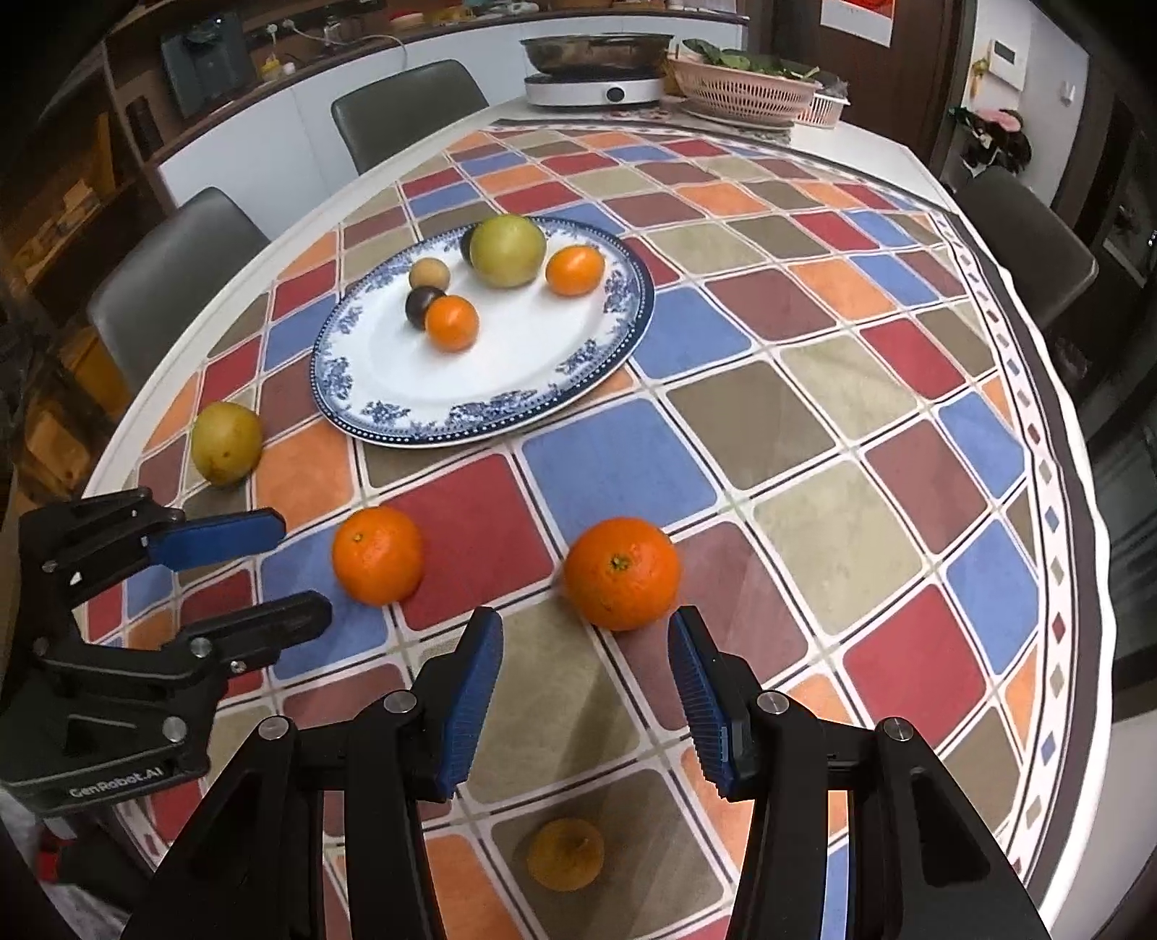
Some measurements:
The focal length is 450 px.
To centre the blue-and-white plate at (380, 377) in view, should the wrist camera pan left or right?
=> Left.
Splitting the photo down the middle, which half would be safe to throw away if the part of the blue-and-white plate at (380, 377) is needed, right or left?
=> Right.
